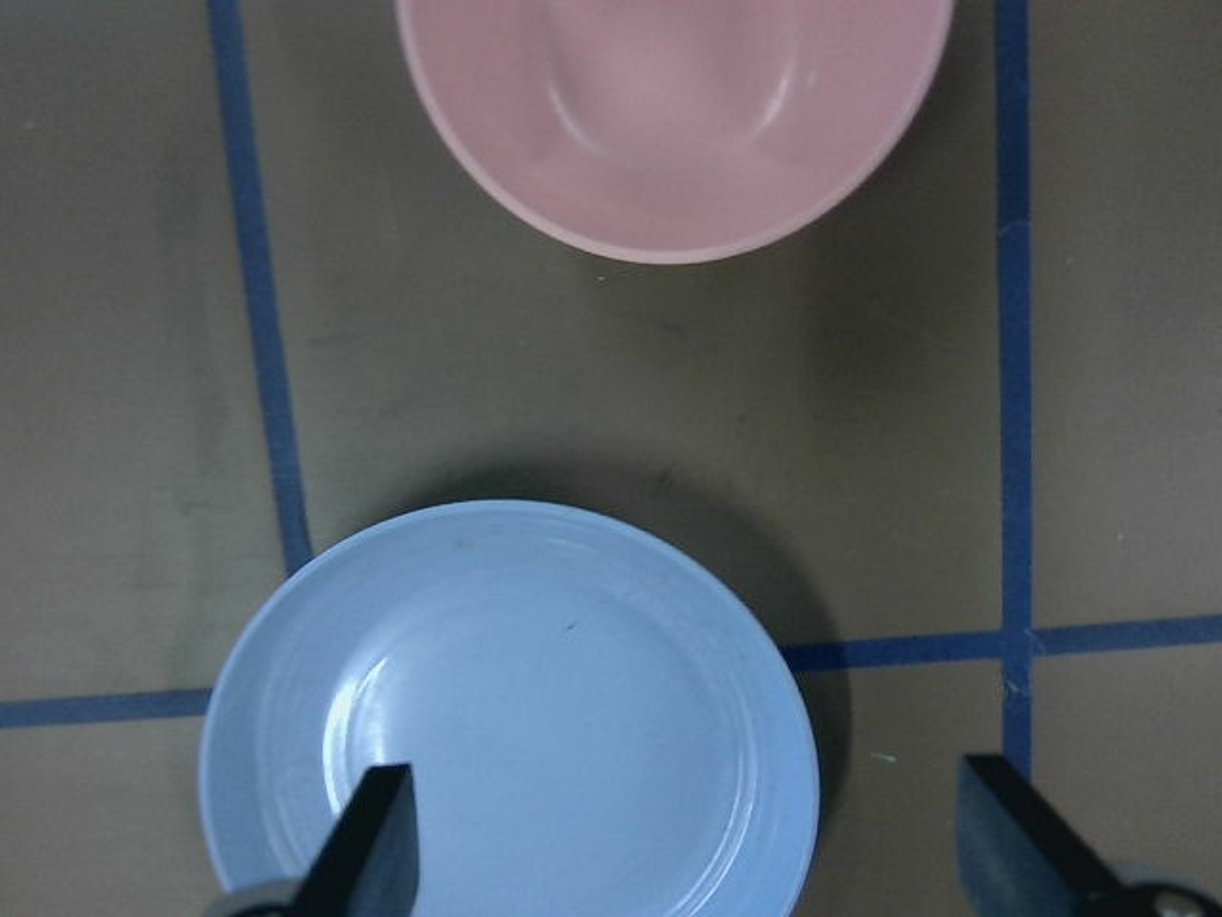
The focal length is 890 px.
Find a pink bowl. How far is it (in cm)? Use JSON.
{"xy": [669, 115], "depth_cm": 27.0}
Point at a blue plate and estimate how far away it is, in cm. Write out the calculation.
Location: (512, 709)
Edges: (209, 708), (806, 708)
Span in pixels = 806 − 209 = 597 px
Physical span ≈ 19.1 cm
Depth = focal length × physical span ÷ span in pixels = 890 × 19.1 ÷ 597 = 28.5 cm
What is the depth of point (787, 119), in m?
0.264
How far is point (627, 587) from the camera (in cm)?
29.0
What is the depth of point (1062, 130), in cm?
27.4
